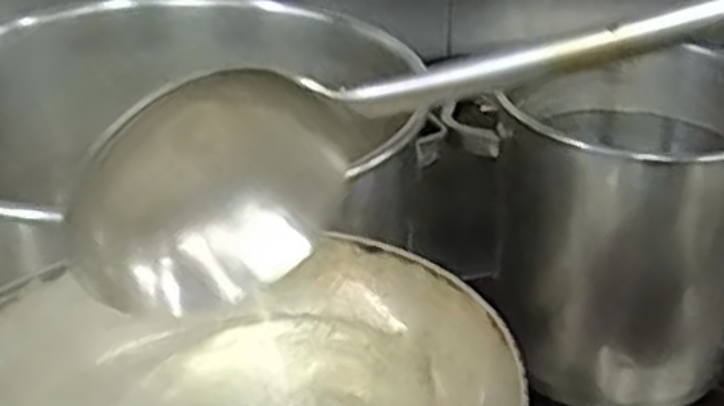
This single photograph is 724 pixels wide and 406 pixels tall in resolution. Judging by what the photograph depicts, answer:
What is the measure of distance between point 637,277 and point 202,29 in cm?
41.2

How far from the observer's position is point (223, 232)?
468 mm

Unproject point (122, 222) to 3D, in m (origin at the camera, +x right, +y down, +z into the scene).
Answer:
(-0.103, 0.009, 0.451)

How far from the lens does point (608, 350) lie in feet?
2.683

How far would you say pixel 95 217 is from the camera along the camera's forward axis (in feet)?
1.461

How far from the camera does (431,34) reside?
42.71 inches

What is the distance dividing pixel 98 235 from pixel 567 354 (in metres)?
0.487

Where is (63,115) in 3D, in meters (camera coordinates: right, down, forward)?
(-0.218, -0.066, 0.767)

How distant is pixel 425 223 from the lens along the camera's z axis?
1.023 metres

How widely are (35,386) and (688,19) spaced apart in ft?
1.182

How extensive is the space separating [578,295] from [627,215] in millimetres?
87

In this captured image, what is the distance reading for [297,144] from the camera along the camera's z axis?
0.469 m

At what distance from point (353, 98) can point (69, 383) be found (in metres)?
0.213

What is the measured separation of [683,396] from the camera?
0.834m

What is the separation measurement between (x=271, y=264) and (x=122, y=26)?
14.66 inches

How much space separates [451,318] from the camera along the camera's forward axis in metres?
0.523

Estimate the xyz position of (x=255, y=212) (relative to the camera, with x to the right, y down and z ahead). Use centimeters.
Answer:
(-4.8, 0.5, 47.2)

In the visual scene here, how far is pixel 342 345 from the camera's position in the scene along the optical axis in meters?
0.555
